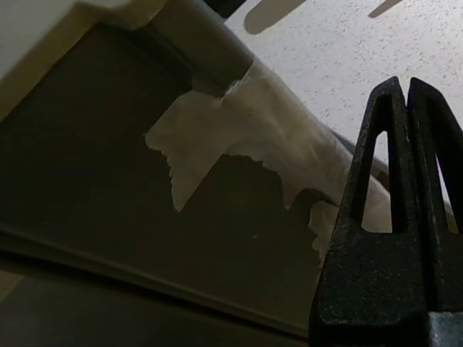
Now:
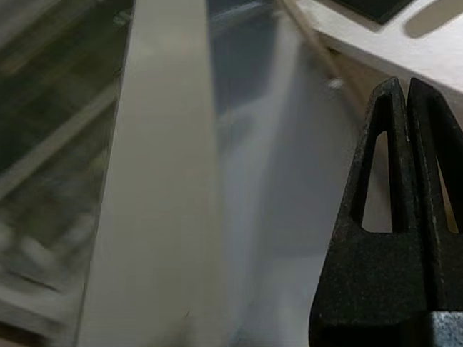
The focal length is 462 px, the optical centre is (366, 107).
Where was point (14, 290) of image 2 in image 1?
out of view
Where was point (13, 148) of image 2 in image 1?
out of view
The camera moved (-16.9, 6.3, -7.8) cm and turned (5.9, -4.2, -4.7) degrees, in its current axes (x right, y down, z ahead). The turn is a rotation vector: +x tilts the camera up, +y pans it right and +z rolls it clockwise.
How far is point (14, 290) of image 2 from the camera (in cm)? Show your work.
In image 1: out of view, so can't triangulate
Depth ≈ 68.1 cm
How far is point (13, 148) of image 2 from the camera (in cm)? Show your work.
In image 1: out of view, so can't triangulate
Depth ≈ 63.0 cm
